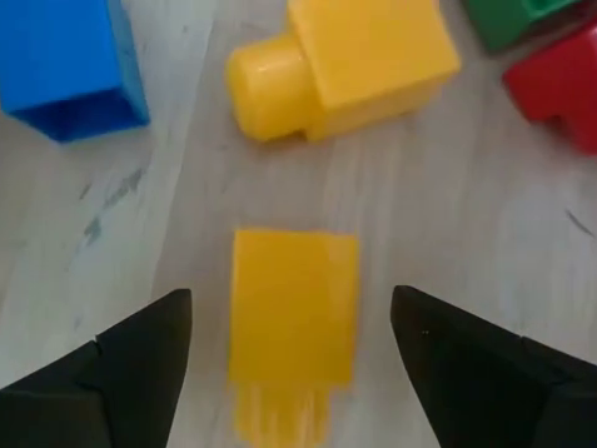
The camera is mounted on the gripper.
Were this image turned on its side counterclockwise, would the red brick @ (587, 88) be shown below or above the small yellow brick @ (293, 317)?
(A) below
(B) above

(B) above

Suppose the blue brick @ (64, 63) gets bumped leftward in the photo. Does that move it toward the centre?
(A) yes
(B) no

(B) no

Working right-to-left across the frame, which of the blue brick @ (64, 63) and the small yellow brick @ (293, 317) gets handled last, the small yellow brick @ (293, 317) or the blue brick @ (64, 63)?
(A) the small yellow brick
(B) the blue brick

(B) the blue brick

